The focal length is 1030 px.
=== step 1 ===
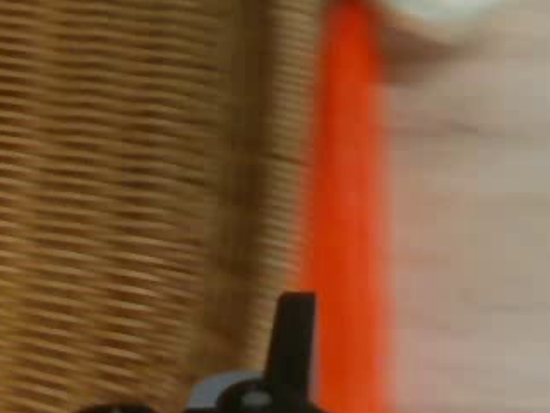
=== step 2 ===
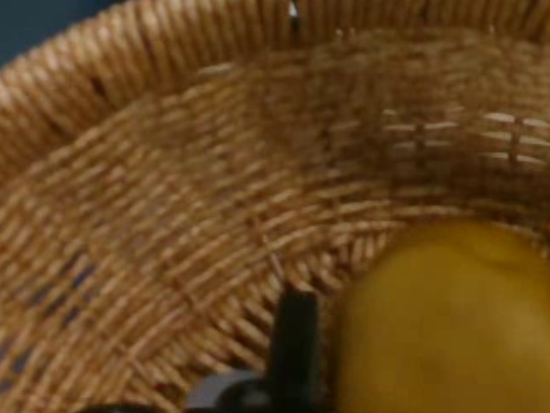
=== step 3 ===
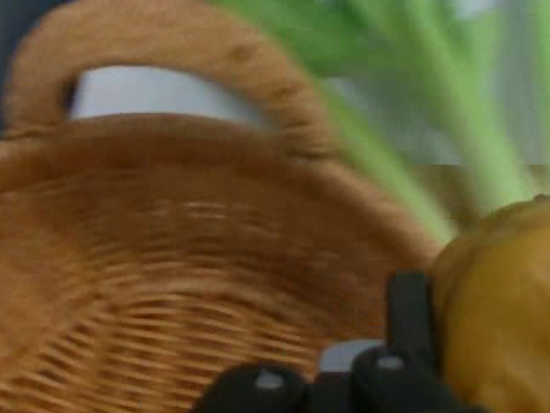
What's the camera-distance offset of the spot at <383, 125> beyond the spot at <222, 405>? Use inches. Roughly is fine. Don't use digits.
Twelve inches.

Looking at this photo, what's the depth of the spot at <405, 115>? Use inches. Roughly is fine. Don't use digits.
Seventeen inches.

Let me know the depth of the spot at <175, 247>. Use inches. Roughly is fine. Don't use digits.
Sixteen inches.

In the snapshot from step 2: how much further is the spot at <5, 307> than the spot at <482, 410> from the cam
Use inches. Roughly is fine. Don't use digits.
One inch.

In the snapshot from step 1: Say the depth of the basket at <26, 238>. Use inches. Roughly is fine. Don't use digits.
Fifteen inches.

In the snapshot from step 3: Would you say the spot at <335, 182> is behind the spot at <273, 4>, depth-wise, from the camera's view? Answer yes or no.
No.

